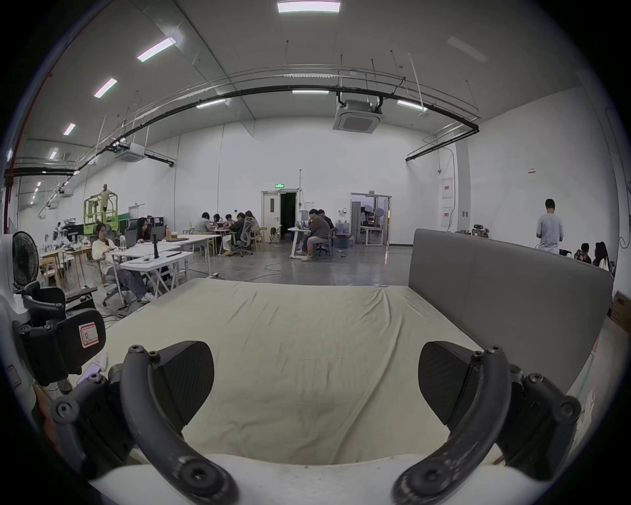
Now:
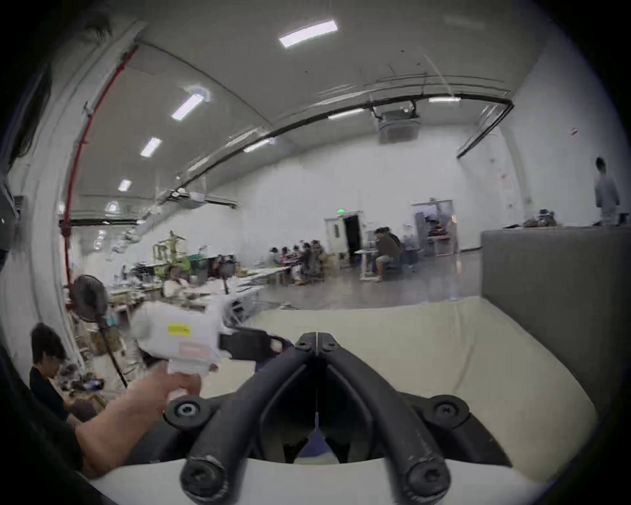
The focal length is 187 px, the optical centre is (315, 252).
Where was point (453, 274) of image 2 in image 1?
[380, 264]
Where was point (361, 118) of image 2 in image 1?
[323, 99]
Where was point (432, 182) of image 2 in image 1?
[376, 176]
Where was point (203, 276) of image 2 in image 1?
[132, 238]
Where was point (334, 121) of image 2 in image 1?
[295, 96]
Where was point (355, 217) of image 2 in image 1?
[293, 194]
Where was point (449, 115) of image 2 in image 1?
[410, 120]
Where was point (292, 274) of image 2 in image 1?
[221, 243]
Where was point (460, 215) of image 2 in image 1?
[395, 212]
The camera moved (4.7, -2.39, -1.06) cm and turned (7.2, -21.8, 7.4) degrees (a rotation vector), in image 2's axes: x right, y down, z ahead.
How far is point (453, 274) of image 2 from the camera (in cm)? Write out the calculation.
Same point in image 1: (380, 264)
Lens distortion: too large to triangulate
Depth by eye ≈ 350.5 cm
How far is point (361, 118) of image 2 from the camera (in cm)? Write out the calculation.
Same point in image 1: (323, 99)
Lens distortion: too large to triangulate
Depth by eye ≈ 543.6 cm
